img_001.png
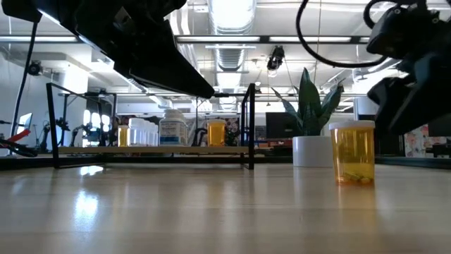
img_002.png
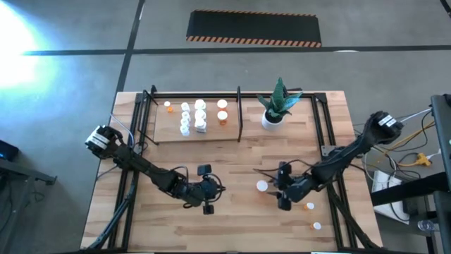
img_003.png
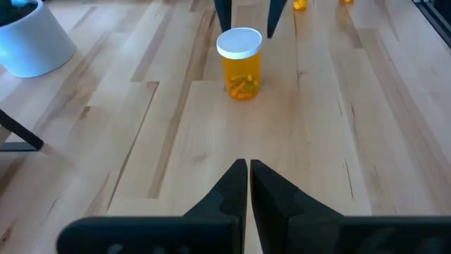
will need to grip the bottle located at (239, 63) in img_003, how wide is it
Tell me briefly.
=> 1.5 inches wide.
